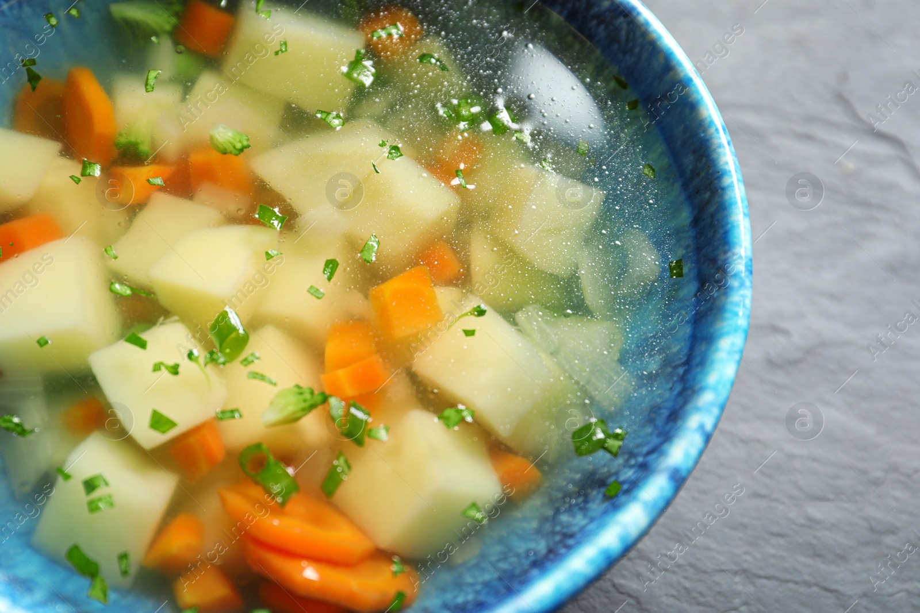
would the diced potato cube at 417,484 be more than 3 cm across nope
open gripper how much for the diced carrot piece at 300,527 in cm? 0.8 cm
Estimate how far from the lens the diced potato cube at 417,484 is. Measure in cm. 12.3 cm
